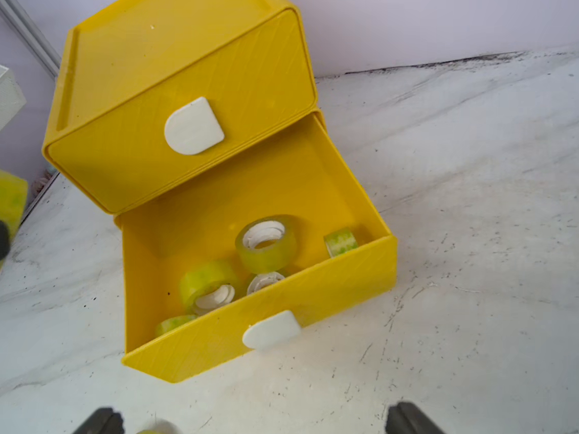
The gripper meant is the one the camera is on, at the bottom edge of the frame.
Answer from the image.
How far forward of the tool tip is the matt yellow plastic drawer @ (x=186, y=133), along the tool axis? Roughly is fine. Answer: about 179mm
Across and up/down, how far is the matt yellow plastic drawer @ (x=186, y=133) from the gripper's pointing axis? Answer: 46mm left / 35mm up
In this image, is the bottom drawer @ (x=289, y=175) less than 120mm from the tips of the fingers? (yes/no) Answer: no
